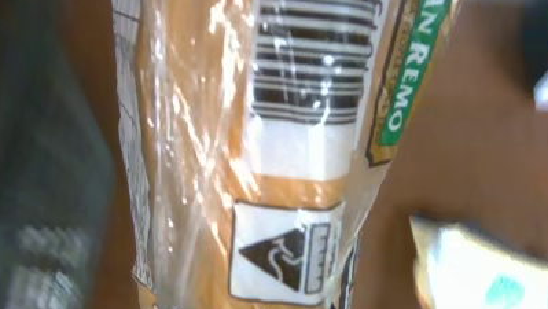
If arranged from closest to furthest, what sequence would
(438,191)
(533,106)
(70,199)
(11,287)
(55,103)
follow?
(11,287) → (55,103) → (70,199) → (438,191) → (533,106)

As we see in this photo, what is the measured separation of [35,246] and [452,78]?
1.509 ft

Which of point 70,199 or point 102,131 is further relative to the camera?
point 102,131

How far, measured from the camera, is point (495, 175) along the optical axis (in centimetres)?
48.8

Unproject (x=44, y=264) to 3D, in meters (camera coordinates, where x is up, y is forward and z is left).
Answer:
(-0.082, 0.324, 0.171)

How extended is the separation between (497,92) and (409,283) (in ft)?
0.809

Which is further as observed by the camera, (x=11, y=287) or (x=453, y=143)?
(x=453, y=143)

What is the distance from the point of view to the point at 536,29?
0.514 meters

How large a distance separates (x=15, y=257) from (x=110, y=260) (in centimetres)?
17.0

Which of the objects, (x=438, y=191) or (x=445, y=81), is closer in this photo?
(x=438, y=191)

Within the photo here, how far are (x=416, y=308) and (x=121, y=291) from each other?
0.292 meters

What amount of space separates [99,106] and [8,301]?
0.266 metres

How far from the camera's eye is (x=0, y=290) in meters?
0.261

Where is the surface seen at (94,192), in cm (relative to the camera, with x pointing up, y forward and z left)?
(-3.7, 41.7, 17.1)

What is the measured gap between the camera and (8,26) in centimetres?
19.6

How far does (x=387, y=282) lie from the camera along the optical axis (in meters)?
0.445

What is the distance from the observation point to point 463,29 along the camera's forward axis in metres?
0.547

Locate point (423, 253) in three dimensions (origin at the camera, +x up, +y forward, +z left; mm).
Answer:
(-90, 406, -136)

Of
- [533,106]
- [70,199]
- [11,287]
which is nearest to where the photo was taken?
[11,287]

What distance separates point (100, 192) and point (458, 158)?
38.0 cm

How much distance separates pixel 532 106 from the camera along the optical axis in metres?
0.518

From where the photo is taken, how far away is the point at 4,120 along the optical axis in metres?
0.189

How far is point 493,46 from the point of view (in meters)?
0.542
